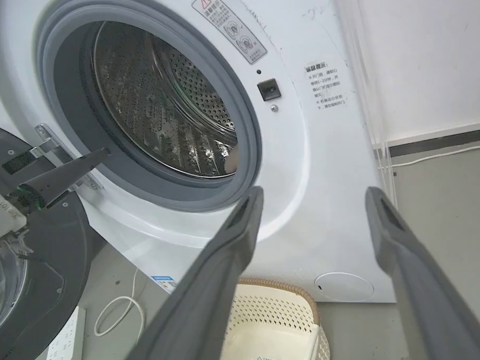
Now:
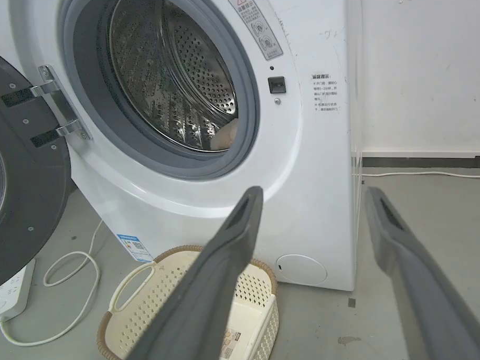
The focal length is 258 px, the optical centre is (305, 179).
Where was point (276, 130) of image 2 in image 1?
[280, 141]
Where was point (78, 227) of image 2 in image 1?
[120, 272]
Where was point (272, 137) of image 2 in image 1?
[278, 150]
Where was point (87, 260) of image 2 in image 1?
[131, 304]
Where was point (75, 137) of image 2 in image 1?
[86, 189]
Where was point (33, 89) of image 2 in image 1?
[33, 151]
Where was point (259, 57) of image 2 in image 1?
[242, 62]
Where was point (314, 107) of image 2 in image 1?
[316, 106]
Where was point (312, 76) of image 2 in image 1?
[306, 70]
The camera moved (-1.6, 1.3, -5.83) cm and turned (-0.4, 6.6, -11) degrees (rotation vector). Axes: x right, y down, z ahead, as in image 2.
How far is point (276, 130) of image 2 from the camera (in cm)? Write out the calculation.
In image 1: (280, 141)
Lens distortion: small
Without the rotation = (280, 141) rotated by (0.4, -6.6, 11) degrees = (258, 132)
Disparity in x = 258 - 276 = -18 px
Pixels from centre = 258 - 305 = -47 px
Depth = (focal length * move right - pixels from centre * move ahead) / disparity = (258 * (-1.6) - (-47) * (-5.83)) / (-18) = (-412.8 - 274.01) / (-18) = -686.81 / (-18) = 38.2 cm
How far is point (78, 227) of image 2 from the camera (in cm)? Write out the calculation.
In image 1: (120, 272)
Lens distortion: too large to triangulate
Depth: about 93.1 cm
